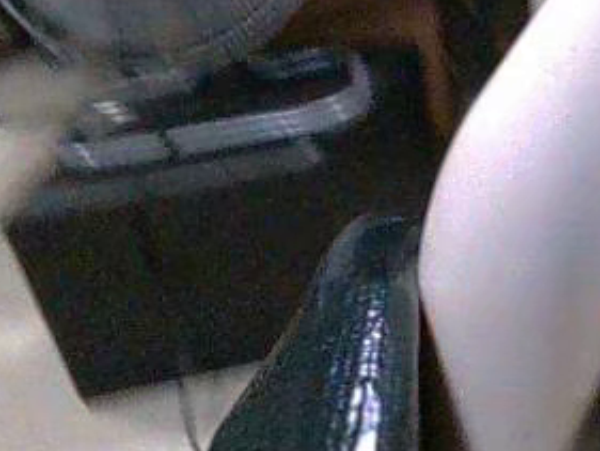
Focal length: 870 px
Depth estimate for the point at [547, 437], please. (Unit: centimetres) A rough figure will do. about 7 cm
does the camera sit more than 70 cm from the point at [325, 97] yep
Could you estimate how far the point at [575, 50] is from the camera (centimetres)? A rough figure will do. about 6 cm
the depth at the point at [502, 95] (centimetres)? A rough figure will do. about 7 cm
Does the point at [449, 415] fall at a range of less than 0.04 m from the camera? nope
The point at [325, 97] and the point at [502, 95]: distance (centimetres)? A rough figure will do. about 99 cm
